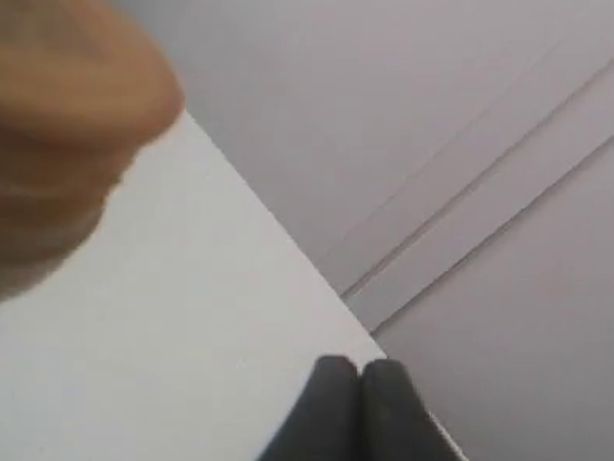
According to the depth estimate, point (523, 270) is 965 millimeters from the camera.
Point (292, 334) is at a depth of 507 millimeters.
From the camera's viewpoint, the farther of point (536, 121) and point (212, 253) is point (536, 121).
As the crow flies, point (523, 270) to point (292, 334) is 540 millimeters.
